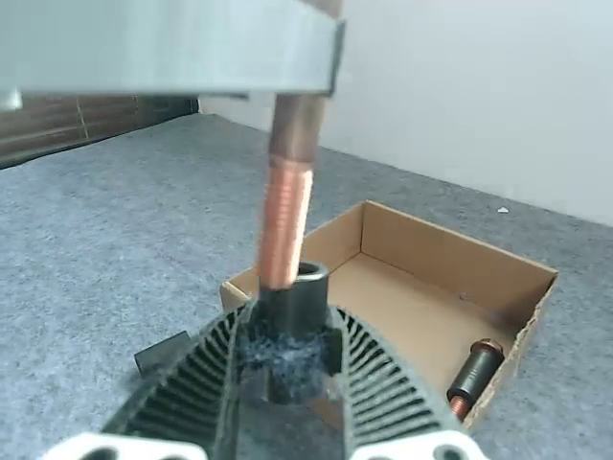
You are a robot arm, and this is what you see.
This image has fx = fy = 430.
Q1. Please report the distance between the lens and the bolt seen at column 283, row 225. Give it in centimetres.
A1. approximately 10.1 cm

Q2. Estimate the distance between the camera and the black sleeve seen at column 294, row 311. Give it in centimetres.
A2. approximately 10.5 cm

Q3. Which sits in front relative to the camera, the point at column 377, row 304 or the point at column 542, row 301?
A3. the point at column 542, row 301

Q4. The point at column 157, row 408 is it farther from camera than the point at column 578, row 333?
A4. nope

Q5. How far away does the point at column 508, row 150 sit from the point where this was shot? Give it in centimetres.
A5. approximately 44.6 cm

Q6. Give me the depth of the point at column 202, row 434. Give it in centimetres.
A6. approximately 7.9 cm

Q7. What depth does the camera see the point at column 357, row 73 at? Give it in centimetres.
A7. approximately 52.4 cm

